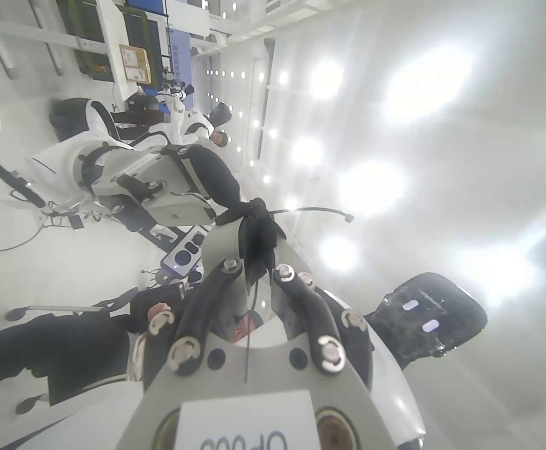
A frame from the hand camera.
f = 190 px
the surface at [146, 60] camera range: 64 in.
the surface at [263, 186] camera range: 251 in.
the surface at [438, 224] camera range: 110 in.
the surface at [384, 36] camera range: 122 in.
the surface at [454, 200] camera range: 103 in.
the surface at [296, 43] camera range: 179 in.
